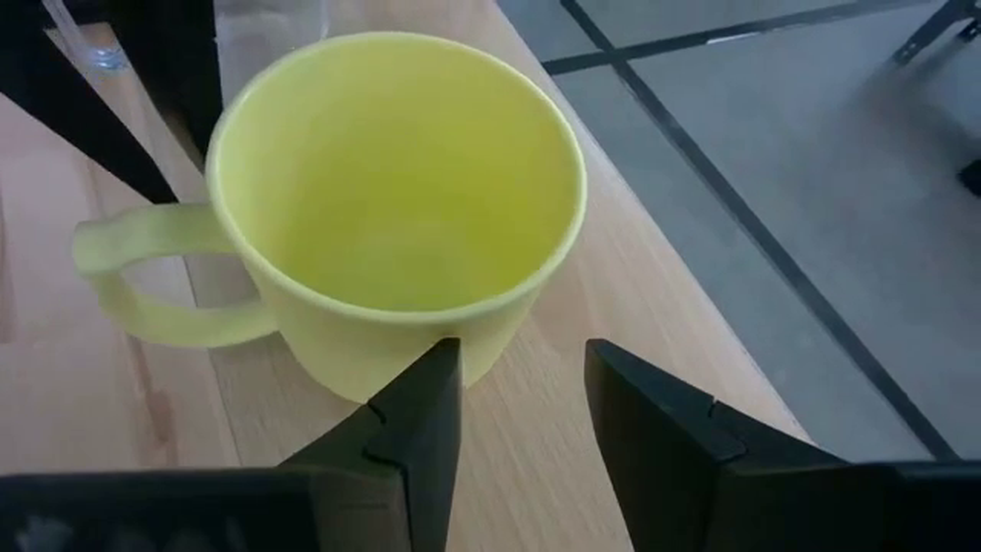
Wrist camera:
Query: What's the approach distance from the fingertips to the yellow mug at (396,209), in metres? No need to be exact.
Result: 0.08 m
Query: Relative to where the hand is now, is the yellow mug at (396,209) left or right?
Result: Left
